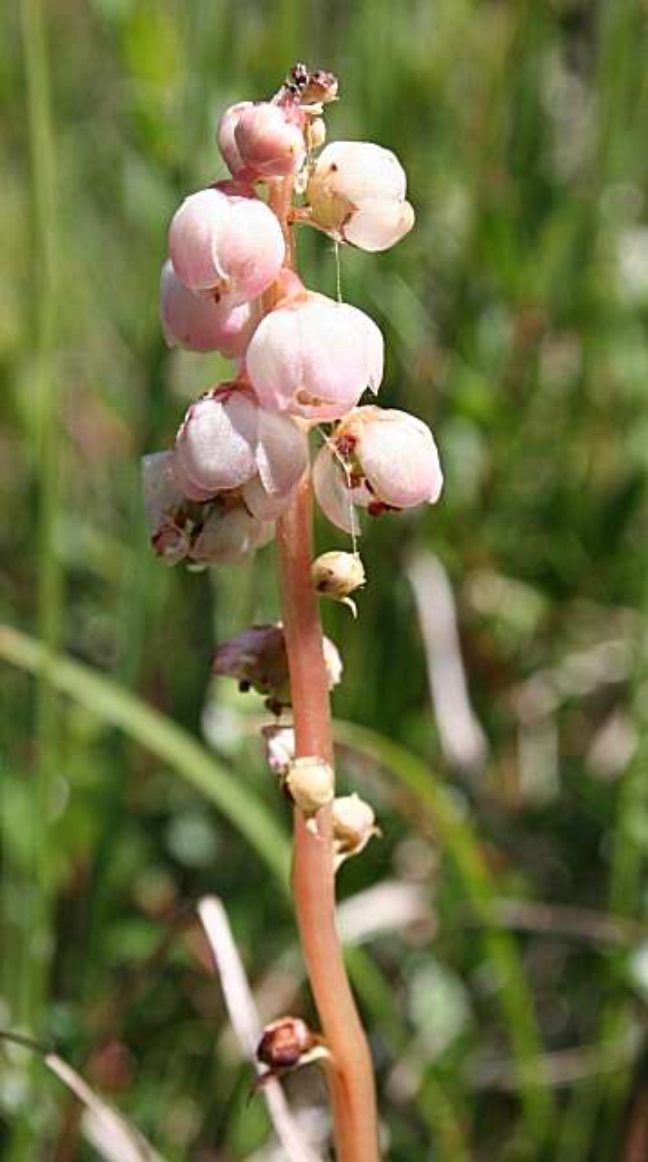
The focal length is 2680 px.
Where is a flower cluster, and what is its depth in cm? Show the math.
Pixel: (282, 338)
Edges: (260, 545), (300, 66)
Apparent span = √((300 − 260)² + (545 − 66)²) = 481 px
True span ≈ 2.3 cm
Distance = focal length × true span ÷ apparent span = 2680 × 2.3 ÷ 481 = 12.8 cm
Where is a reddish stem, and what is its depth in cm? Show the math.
Pixel: (322, 846)
Edges: (305, 476), (349, 1157)
Apparent span = √((349 − 305)² + (1157 − 476)²) = 682 px
True span ≈ 3.4 cm
Distance = focal length × true span ÷ apparent span = 2680 × 3.4 ÷ 682 = 13.4 cm
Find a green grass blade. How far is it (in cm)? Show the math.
Pixel: (481, 908)
Edges: (373, 730), (547, 1133)
Apparent span = √((547 − 373)² + (1133 − 730)²) = 439 px
True span ≈ 3.2 cm
Distance = focal length × true span ÷ apparent span = 2680 × 3.2 ÷ 439 = 19.5 cm
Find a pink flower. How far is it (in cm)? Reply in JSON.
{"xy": [314, 356], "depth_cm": 12.5}
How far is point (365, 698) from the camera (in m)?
0.23
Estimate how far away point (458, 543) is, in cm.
25.1
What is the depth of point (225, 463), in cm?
12.6
